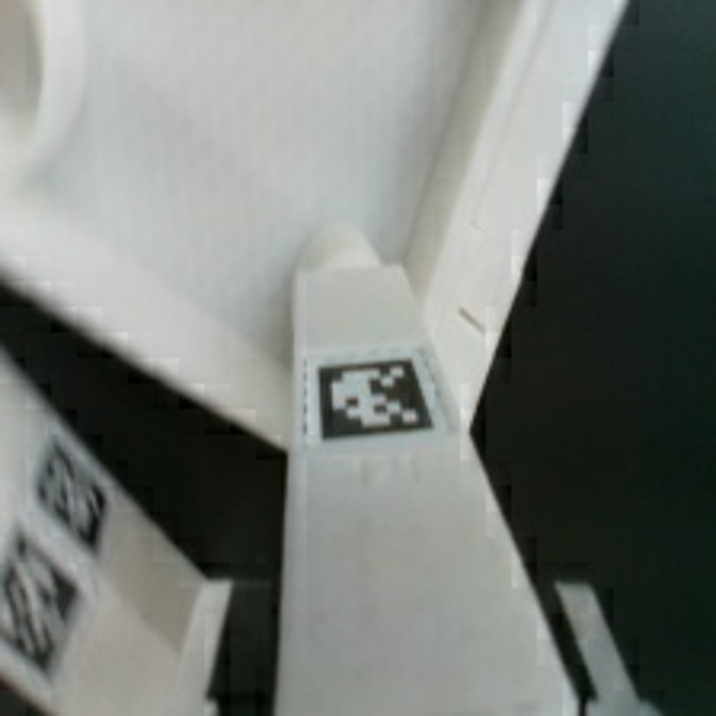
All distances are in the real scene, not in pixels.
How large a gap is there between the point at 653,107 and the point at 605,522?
0.340 feet

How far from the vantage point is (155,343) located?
146 millimetres

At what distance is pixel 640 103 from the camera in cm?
19.6

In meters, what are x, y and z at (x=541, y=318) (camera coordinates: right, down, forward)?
(0.072, -0.008, 0.204)

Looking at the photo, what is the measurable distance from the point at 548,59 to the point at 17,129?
0.521 feet

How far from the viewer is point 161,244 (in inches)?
6.50

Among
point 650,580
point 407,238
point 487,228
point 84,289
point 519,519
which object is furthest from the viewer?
point 650,580

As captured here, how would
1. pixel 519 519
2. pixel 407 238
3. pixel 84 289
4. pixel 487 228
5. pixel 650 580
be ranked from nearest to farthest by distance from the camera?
pixel 84 289, pixel 487 228, pixel 407 238, pixel 519 519, pixel 650 580

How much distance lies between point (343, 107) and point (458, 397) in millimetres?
68

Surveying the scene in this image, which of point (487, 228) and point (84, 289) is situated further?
point (487, 228)

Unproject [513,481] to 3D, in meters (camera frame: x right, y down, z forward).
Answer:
(0.064, 0.031, 0.216)

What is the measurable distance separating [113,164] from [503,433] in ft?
0.507

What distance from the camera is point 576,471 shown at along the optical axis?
0.732 feet

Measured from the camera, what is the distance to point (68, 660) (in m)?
0.152

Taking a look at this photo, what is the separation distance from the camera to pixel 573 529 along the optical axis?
0.750ft

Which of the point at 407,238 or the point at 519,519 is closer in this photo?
the point at 407,238

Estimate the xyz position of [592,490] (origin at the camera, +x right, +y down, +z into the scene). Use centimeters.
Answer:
(10.3, 3.5, 22.7)

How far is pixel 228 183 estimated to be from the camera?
0.544 ft

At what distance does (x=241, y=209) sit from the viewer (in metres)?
0.168

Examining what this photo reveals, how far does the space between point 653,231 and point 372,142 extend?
0.402 feet

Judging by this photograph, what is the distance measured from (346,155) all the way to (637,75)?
4.51 inches

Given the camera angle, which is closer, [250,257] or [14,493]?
[14,493]

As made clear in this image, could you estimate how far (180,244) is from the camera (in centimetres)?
16.6
